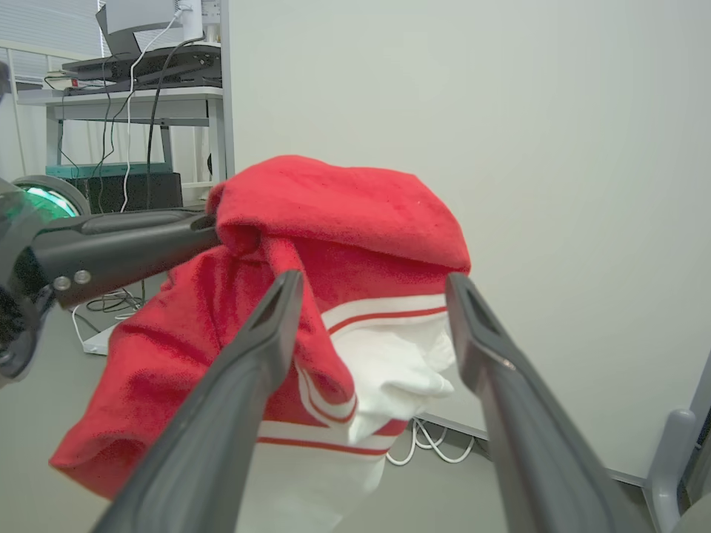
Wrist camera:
From the look of it, the surface at <66, 337> is 122 cm from the camera.
The camera sees the surface at <258, 125> at a depth of 81 cm.
Looking through the camera, the surface at <211, 114> is about 104 cm away.
In camera coordinates, the surface at <374, 263> has a depth of 15 cm.
Measured from the camera, the surface at <706, 278> is 51 cm away.
The surface at <12, 21> lies at roughly 176 cm from the camera.
The distance from the camera to the surface at <52, 424> comes out to 85 cm.
The vector from the surface at <258, 125> to the surface at <52, 424> has a length of 84 cm.
